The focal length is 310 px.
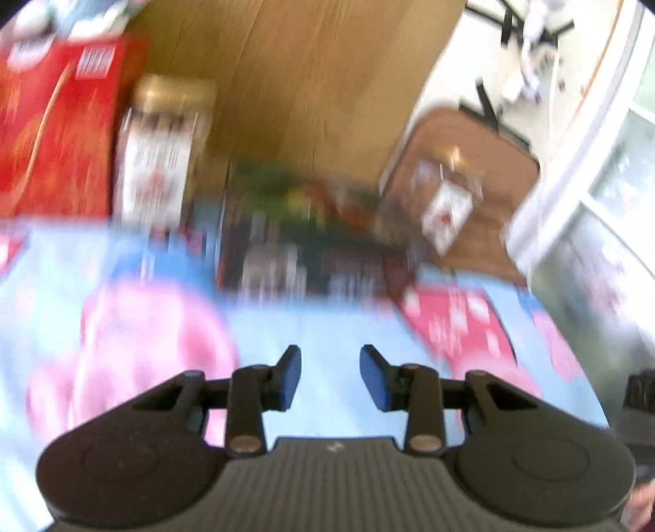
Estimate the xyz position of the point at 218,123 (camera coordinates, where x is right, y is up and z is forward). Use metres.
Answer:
(-0.154, 0.209, 0.344)

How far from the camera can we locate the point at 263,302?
263mm

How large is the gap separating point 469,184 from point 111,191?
0.450 m

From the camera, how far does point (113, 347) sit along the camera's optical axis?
0.170m

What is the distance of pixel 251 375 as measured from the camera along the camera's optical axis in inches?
3.52

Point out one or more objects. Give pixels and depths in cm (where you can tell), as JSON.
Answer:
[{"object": "dark snack box", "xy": [294, 237], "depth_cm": 23.5}, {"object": "white label", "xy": [160, 151], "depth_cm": 22.4}, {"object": "red box", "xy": [53, 134]}, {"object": "brown basket-like container", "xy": [502, 198], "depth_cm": 56.2}, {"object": "wooden tabletop", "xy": [311, 82], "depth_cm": 34.1}]

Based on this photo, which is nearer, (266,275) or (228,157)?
(266,275)

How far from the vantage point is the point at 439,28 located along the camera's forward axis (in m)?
0.309

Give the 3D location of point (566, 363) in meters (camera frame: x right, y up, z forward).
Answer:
(0.390, -0.138, 0.390)

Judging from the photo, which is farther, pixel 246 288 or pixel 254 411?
pixel 246 288

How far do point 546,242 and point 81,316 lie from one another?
800 millimetres

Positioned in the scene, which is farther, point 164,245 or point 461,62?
point 461,62

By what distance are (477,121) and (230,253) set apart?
45.2 cm

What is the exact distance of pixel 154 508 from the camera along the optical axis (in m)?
0.035

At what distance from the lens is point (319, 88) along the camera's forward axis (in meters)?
0.350

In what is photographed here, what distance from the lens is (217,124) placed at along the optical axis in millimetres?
345

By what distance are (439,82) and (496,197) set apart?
0.925ft

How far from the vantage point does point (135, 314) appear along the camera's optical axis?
198 mm
